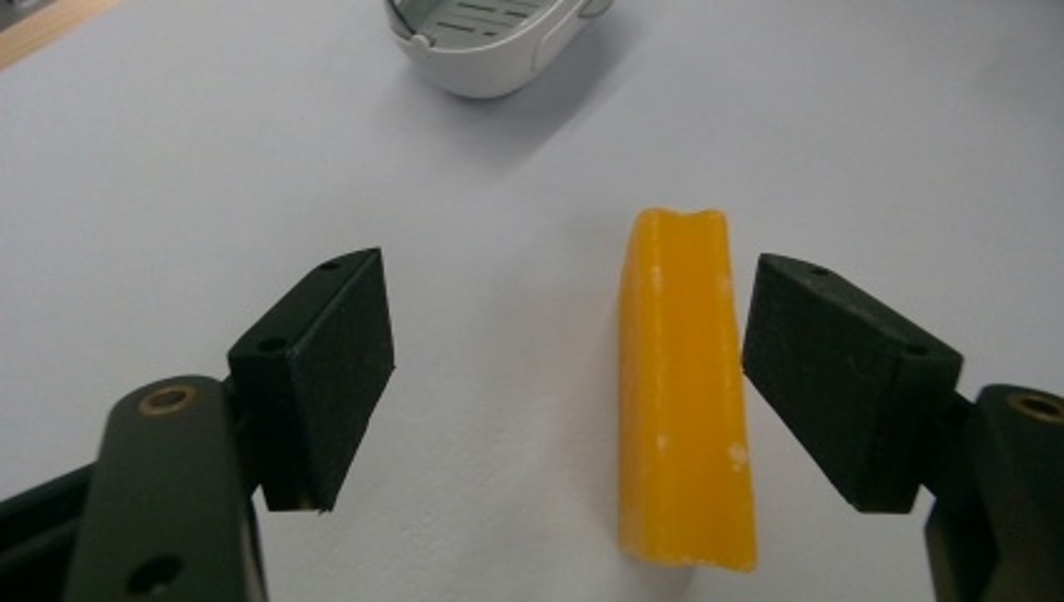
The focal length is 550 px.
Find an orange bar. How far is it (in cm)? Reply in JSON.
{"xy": [683, 387], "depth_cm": 15.7}
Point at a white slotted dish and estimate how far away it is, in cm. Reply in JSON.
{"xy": [490, 48], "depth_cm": 23.4}
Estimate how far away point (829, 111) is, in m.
0.274
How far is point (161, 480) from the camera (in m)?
0.058
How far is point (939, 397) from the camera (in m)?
0.073
